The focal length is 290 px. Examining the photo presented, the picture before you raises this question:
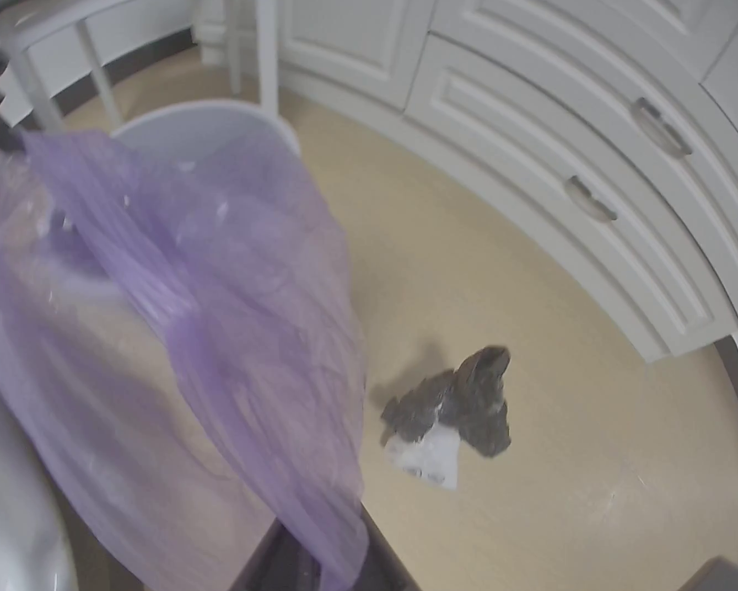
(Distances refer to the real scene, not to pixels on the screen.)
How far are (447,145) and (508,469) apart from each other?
61.3cm

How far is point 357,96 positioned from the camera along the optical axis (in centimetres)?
62.2

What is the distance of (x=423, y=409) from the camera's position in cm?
28.5

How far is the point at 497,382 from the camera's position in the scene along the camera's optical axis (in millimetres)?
254

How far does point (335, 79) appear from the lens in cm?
60.9

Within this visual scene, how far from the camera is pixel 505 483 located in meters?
0.358

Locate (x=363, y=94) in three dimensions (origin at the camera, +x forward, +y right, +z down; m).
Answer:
(0.610, 0.003, -0.466)

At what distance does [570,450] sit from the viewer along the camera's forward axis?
40.9 centimetres

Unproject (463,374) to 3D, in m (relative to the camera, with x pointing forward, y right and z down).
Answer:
(0.269, 0.093, 0.074)

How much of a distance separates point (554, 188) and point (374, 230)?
35.4 centimetres

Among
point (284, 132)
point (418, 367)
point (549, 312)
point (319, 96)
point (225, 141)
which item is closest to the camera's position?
point (284, 132)

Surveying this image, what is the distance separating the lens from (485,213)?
60.7 centimetres

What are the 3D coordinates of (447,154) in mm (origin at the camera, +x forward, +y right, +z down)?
(605, 176, -307)

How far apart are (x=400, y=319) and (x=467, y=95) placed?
435 millimetres

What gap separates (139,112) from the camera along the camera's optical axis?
22.94 inches

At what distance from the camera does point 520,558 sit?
12.12 inches

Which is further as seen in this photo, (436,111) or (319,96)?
(319,96)

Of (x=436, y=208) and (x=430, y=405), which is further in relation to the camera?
(x=436, y=208)

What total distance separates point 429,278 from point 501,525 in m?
0.404

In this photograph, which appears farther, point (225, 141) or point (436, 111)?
point (436, 111)

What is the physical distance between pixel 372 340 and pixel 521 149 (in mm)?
448

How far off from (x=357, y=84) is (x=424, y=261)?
0.444m

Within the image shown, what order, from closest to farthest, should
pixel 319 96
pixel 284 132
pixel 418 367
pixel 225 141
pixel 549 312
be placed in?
pixel 284 132 < pixel 225 141 < pixel 418 367 < pixel 549 312 < pixel 319 96
